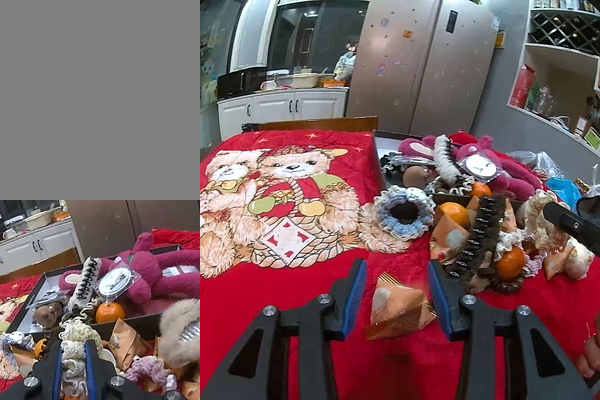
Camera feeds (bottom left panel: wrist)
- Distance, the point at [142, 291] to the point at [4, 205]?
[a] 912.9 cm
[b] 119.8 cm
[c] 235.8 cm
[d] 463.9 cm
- c
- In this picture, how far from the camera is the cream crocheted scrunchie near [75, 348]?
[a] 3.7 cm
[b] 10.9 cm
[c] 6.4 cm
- b
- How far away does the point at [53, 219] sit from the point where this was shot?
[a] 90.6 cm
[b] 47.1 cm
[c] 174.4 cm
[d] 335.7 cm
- c
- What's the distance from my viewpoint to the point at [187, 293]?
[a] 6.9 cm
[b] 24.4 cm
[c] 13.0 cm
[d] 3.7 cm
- b
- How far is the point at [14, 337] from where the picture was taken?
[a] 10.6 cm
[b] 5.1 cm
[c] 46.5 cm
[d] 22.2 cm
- d
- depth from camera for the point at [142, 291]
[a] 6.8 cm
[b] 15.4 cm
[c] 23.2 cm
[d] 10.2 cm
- c
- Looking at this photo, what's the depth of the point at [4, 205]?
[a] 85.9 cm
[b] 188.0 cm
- b
